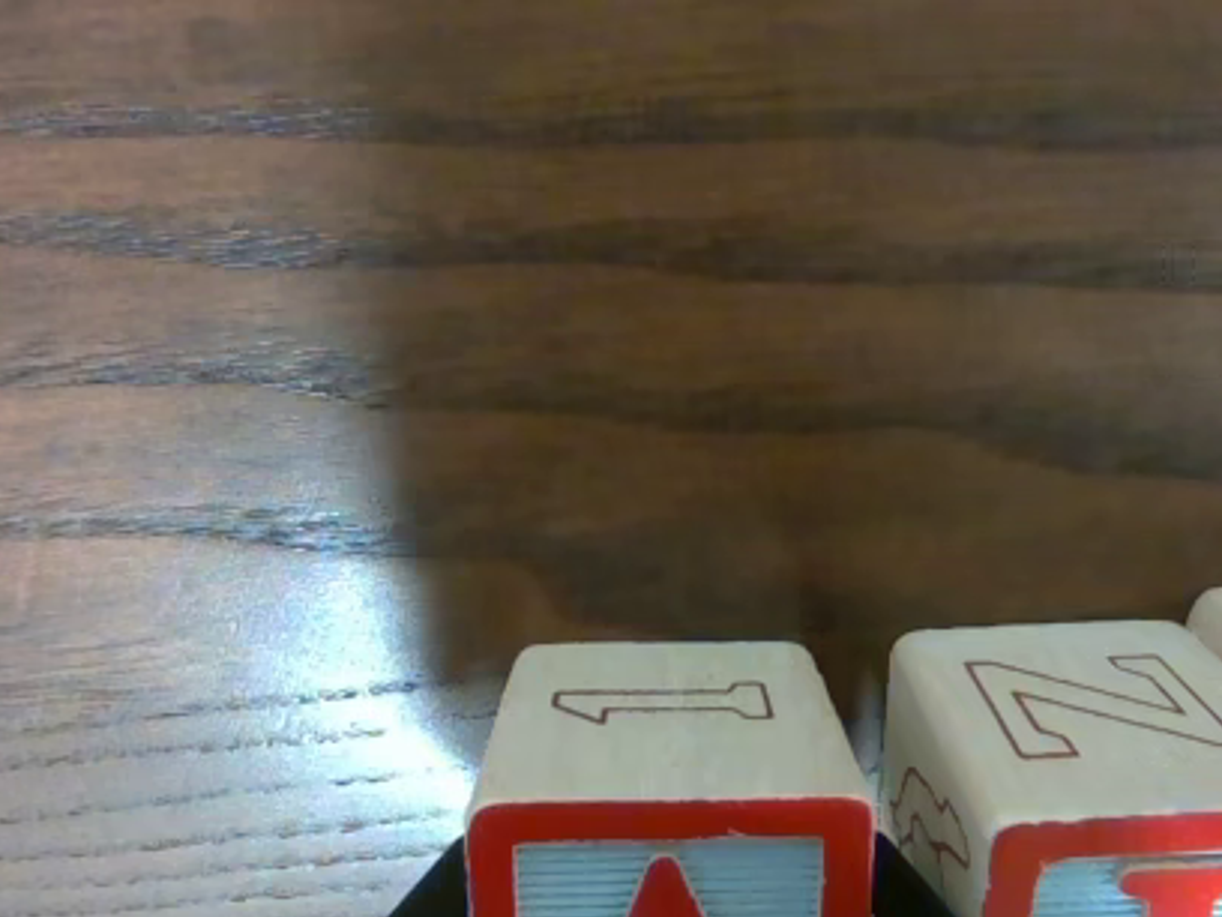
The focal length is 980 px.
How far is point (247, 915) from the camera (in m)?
0.109
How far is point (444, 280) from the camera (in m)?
0.084
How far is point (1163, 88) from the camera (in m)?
0.080
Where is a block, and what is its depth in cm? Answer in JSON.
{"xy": [672, 807], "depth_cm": 7.1}
